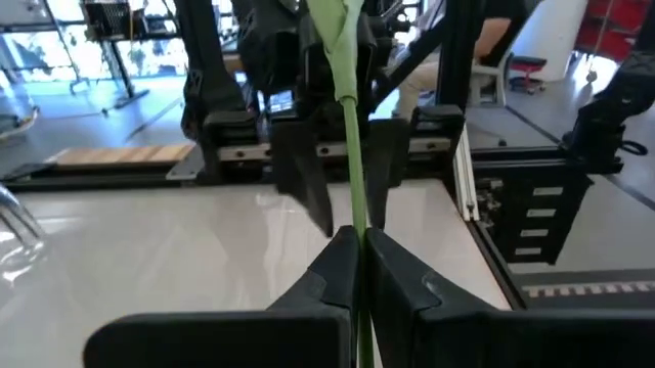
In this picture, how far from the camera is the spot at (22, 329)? Approximately 0.32 m.
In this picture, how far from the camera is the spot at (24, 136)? Approximately 3.20 m.
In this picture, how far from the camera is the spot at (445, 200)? Approximately 0.48 m.
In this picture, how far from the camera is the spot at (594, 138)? Approximately 0.50 m.
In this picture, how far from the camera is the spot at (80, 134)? Approximately 3.21 m.
